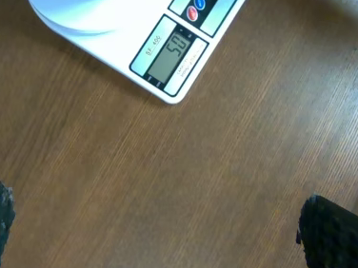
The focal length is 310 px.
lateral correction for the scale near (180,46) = Right.
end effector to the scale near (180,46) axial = 23.5cm.
